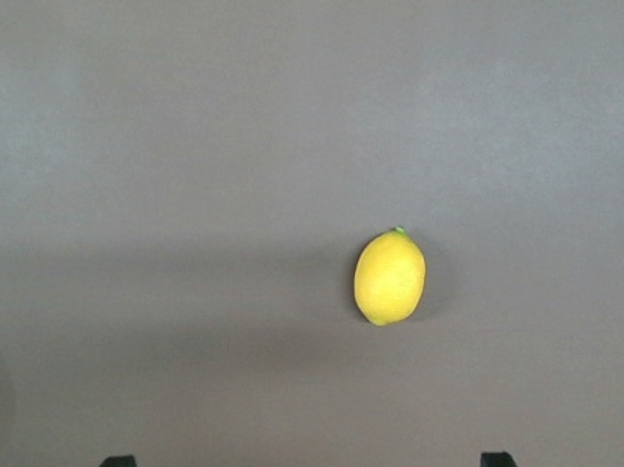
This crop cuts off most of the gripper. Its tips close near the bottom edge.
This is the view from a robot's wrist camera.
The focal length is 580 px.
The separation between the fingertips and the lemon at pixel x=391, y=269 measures 35.9 cm.
